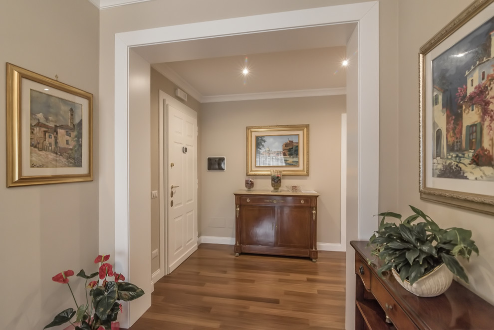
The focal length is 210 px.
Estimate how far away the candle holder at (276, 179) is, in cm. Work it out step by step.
Opposite edges: (276, 170), (276, 192)
True size ≈ 35.9 cm
Size in pixels = 192 - 170 = 22 px
Distance = focal length * true size / size in pixels = 210 * 35.9 / 22 = 342.7 cm
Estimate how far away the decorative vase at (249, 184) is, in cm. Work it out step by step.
Opposite edges: (249, 176), (249, 190)
True size ≈ 25.1 cm
Size in pixels = 190 - 176 = 14 px
Distance = focal length * true size / size in pixels = 210 * 25.1 / 14 = 376.5 cm
